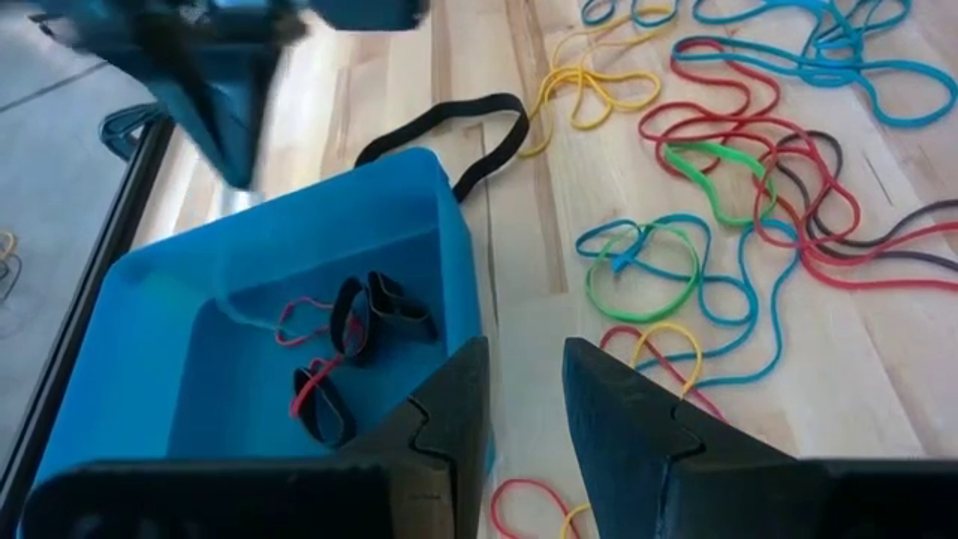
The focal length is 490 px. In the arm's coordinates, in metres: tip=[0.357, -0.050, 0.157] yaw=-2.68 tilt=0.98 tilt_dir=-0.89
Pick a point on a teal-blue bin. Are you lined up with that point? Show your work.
Teal-blue bin: pixel (181, 381)
Spot straight below the gripper: (604, 483)
Offset right in the image ≈ -0.292 m
Offset up in the image ≈ 0.088 m
Image right, in the arm's axes = (cos(yaw), sin(yaw)) = (cos(-2.68), sin(-2.68)) = (-0.895, -0.445)
Image up, in the arm's axes = (-sin(yaw), cos(yaw)) = (0.445, -0.895)
Move = offset right × image right + offset up × image up = -0.292 × (-0.895, -0.445) + 0.088 × (0.445, -0.895) = (0.300, 0.051) m
Goal = tip + move = (0.357, -0.050) + (0.300, 0.051) = (0.657, 0.001) m
Distance to move = √(0.300² + 0.051²) = 0.304 m
Lined up (within 0.02 m)? 0.304 ≥ 0.02, so no
